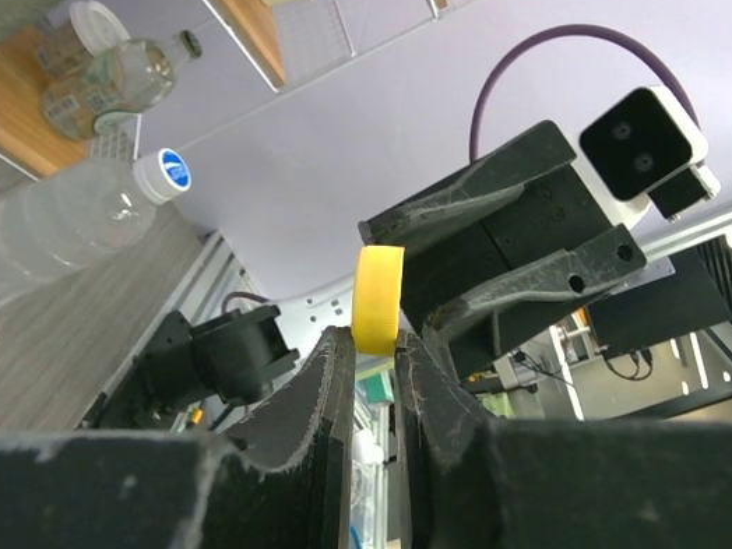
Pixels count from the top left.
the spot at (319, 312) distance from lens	55 centimeters
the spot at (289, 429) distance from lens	8 centimeters
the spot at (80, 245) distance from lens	35 centimeters
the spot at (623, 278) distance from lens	23 centimeters
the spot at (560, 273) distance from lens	21 centimeters
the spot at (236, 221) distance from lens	82 centimeters
